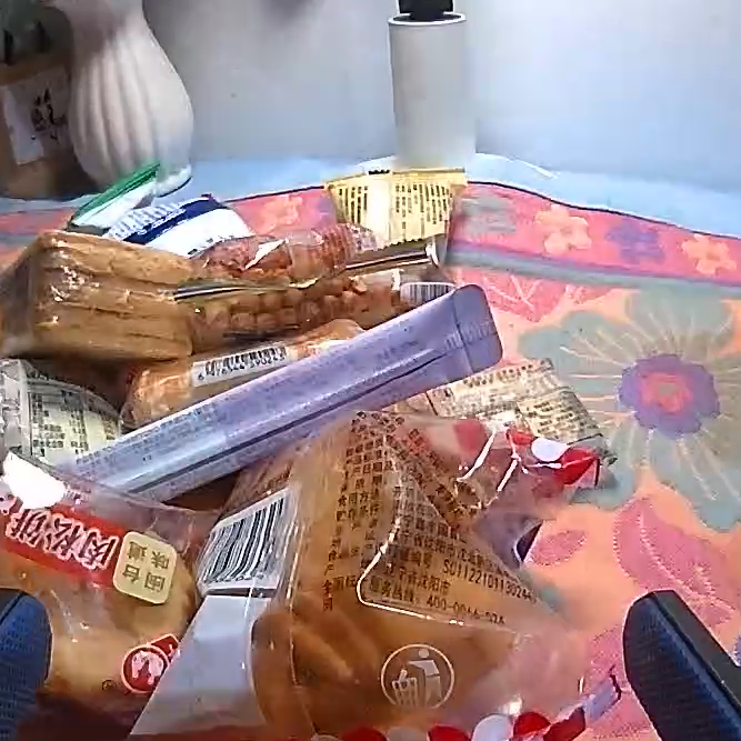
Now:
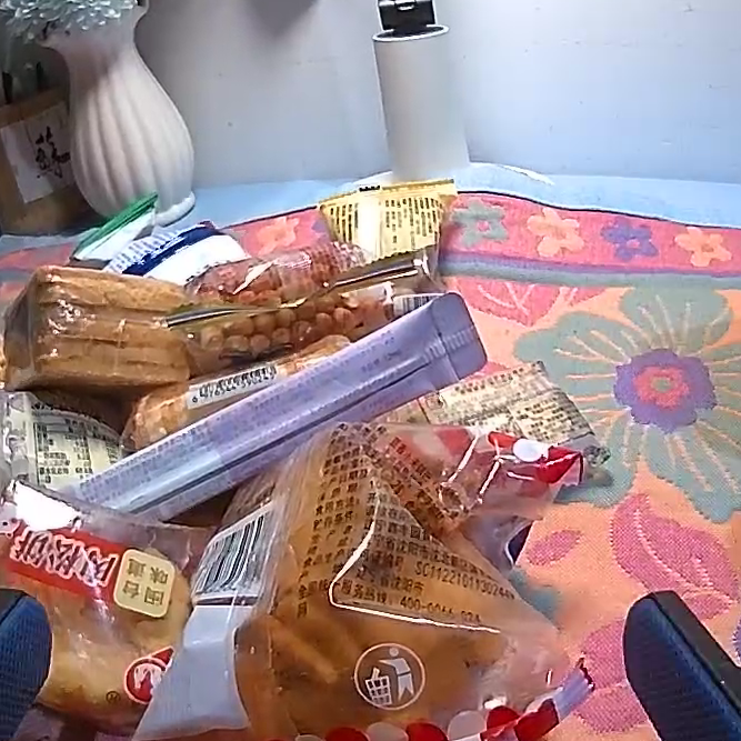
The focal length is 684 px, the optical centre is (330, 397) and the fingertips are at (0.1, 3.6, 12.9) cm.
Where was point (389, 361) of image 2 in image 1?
[405, 350]
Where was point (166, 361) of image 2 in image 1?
[169, 335]
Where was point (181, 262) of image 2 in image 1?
[183, 235]
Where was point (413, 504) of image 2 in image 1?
[435, 500]
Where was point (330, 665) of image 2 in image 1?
[344, 661]
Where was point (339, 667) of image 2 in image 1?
[353, 664]
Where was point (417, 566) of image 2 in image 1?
[444, 564]
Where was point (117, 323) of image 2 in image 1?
[121, 294]
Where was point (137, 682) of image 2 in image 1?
[134, 671]
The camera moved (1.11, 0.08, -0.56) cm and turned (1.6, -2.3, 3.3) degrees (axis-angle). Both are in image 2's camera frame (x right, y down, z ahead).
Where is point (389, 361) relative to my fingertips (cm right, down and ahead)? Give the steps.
Same point in image 1: (405, 350)
Lens distortion: small
Without the rotation = (405, 350) rotated by (-1.6, 2.3, -3.3) degrees = (430, 364)
Disparity in x = 430 - 389 = 41 px
Pixels from centre = 430 - 330 = 100 px
Depth = (focal length * move right - pixels from centre * move ahead) / disparity = (684 * 1.11 - 100 * (-0.56)) / 41 = (759.24 - (-56)) / 41 = 815.24 / 41 = 19.9 cm
Right of the camera = (x - centre x) * depth / focal length = (389 - 330) * 19.9 / 684 = 1.7 cm
Down from the camera = (y - centre y) * depth / focal length = (361 - 397) * 19.9 / 684 = -1.0 cm
From the fingertips = (right, down, depth) - fingertips = (1.7, -1.0, 19.9) - (0.1, 3.6, 12.9) = (1.6, -4.6, 7.0) cm
Between the fingers? no
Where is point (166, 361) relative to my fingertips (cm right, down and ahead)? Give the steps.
Same point in image 1: (169, 335)
Lens distortion: small
Without the rotation = (169, 335) rotated by (-1.6, 2.3, -3.3) degrees = (195, 363)
Disparity in x = 195 - 166 = 29 px
Pixels from centre = 195 - 330 = -135 px
Depth = (focal length * move right - pixels from centre * move ahead) / disparity = (684 * 1.11 - (-135) * (-0.56)) / 29 = (759.24 - 75.6) / 29 = 683.64 / 29 = 23.6 cm
Right of the camera: about -5.8 cm
Down from the camera: about -1.3 cm
From the fingertips = (right, down, depth) - fingertips = (-5.8, -1.3, 23.6) - (0.1, 3.6, 12.9) = (-5.9, -4.9, 10.7) cm
Between the fingers? no
